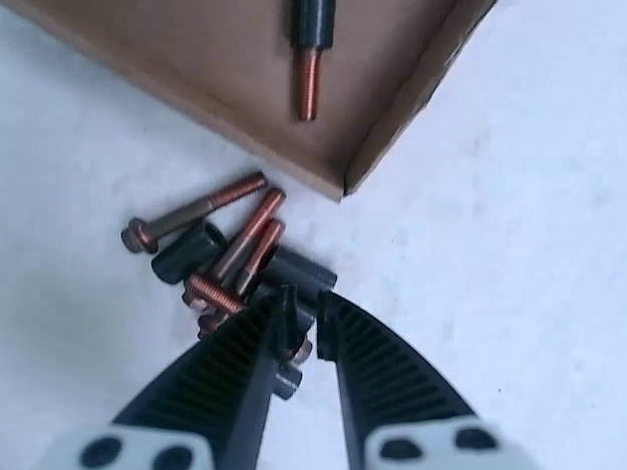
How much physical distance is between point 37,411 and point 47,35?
0.205 metres

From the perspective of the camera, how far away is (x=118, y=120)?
0.709 ft

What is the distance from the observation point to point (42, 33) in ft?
0.678

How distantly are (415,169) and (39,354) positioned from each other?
226 mm

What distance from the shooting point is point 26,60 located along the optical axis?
0.690 ft

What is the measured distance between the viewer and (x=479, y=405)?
0.252m

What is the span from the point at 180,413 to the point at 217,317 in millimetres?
148

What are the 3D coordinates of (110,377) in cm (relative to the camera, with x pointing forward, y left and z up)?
(25.6, 11.3, -8.0)

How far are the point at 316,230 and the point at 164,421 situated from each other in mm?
151

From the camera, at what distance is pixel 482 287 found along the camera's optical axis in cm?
23.1

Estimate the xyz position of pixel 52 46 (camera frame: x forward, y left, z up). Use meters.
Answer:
(0.208, 0.118, 0.086)

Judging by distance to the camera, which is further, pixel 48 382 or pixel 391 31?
pixel 48 382

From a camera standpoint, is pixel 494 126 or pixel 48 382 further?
pixel 48 382

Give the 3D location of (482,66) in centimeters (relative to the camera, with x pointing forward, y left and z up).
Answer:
(20.0, -7.5, 7.5)

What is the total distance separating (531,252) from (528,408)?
0.305ft

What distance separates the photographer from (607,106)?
0.659 feet

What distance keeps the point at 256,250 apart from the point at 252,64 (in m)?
0.085

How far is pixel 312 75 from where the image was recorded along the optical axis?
195 mm

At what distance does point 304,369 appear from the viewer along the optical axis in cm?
24.9

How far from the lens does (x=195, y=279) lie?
220mm
